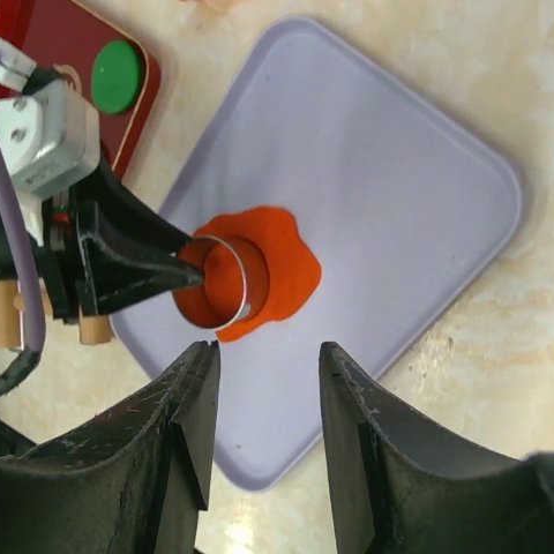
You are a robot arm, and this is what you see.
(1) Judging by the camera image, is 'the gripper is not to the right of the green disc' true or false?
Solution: False.
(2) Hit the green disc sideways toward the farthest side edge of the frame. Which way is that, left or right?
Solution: Right.
